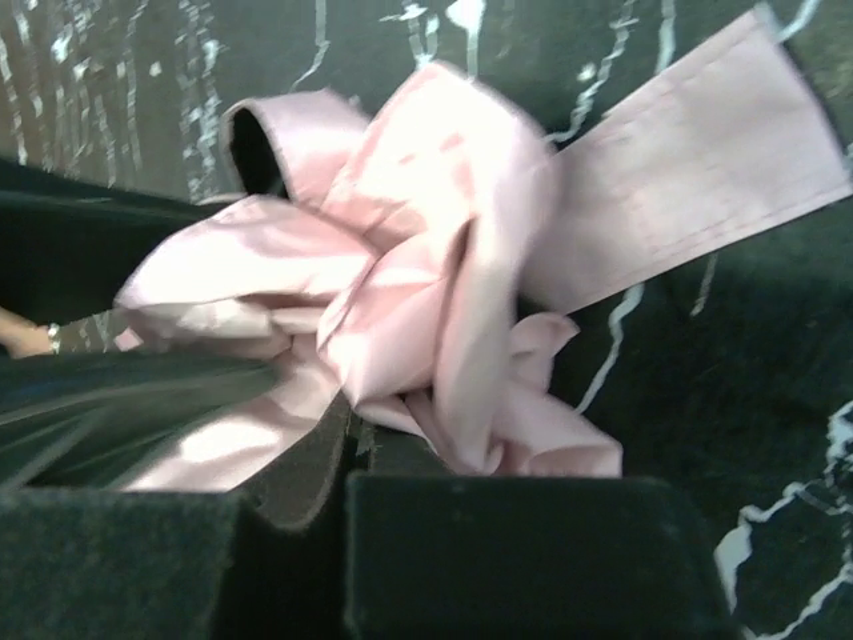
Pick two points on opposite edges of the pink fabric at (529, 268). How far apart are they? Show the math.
Actual size ≈ 12.0 cm
Edges: (136, 330), (751, 234)
Size in pixels = √((751 − 136)² + (330 − 234)²) = 622 px
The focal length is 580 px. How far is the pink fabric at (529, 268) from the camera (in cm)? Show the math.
Depth = focal length × actual size / size in pixels = 580 × 12.0 / 622 = 11.2 cm
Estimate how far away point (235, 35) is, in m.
0.171
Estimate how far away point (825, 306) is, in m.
0.092
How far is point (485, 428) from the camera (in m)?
0.114
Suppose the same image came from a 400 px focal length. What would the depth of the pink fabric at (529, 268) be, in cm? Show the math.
Depth = focal length × actual size / size in pixels = 400 × 12.0 / 622 = 7.7 cm
